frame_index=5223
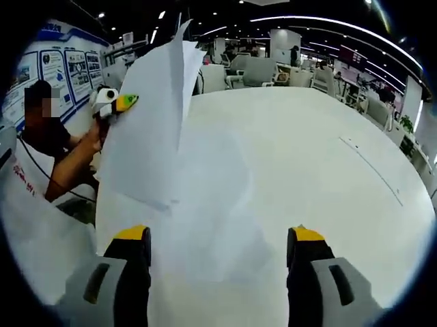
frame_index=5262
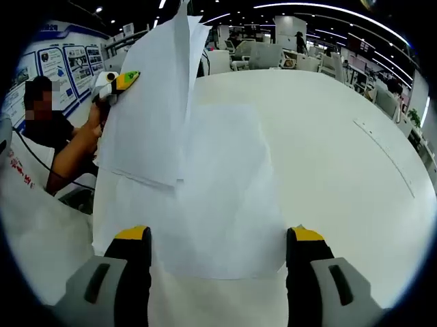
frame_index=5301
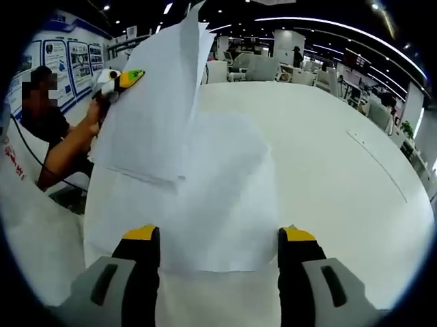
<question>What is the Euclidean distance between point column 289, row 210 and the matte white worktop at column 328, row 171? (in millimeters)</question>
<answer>108 mm</answer>
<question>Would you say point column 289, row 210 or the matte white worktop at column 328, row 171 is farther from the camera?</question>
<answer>The matte white worktop at column 328, row 171</answer>
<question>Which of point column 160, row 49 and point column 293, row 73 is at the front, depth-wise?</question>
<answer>Point column 160, row 49</answer>
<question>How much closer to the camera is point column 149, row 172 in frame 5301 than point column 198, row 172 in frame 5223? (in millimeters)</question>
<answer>53 mm</answer>
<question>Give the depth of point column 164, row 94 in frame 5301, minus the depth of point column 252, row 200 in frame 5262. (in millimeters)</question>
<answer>30 mm</answer>
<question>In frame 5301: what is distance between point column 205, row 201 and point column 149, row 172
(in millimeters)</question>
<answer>83 mm</answer>
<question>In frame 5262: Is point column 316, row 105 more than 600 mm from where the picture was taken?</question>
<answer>No</answer>
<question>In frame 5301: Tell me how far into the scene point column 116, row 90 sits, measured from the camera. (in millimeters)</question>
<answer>187 mm</answer>
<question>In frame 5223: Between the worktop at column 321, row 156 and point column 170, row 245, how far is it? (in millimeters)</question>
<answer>299 mm</answer>
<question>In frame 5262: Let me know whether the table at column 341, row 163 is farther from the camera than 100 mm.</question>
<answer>Yes</answer>
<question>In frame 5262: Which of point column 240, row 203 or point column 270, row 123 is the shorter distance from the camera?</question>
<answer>Point column 240, row 203</answer>
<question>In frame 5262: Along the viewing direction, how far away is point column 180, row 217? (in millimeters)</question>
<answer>133 mm</answer>
